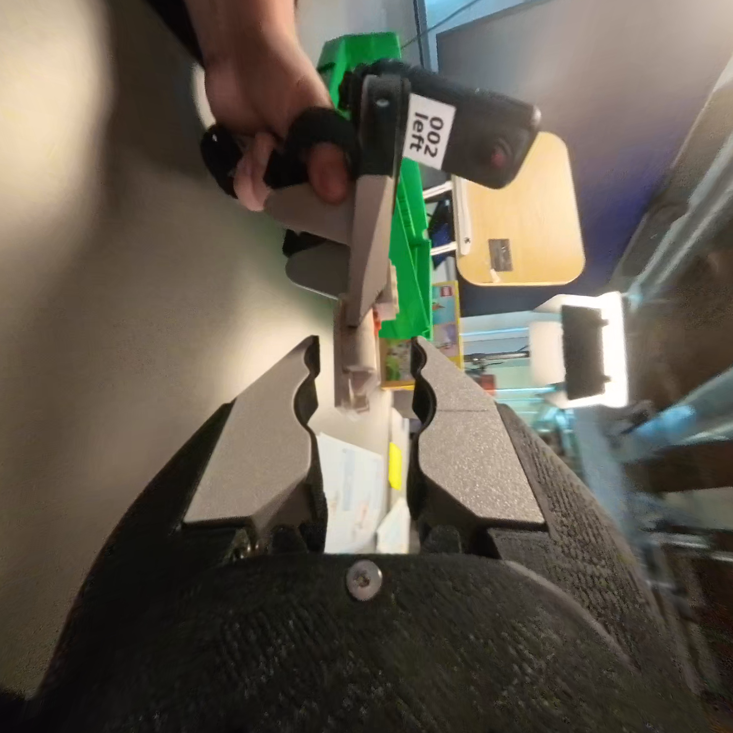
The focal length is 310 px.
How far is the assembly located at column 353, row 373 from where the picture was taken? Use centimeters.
Roughly 12.8 cm from the viewpoint.

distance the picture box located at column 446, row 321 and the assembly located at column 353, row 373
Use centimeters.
Best guess: 44.6 cm.

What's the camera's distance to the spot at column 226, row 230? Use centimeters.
Approximately 21.1 cm.

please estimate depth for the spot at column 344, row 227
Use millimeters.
It's roughly 138 mm from the lens.

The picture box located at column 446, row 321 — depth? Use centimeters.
Roughly 54.1 cm from the viewpoint.

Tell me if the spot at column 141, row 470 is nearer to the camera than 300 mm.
Yes.

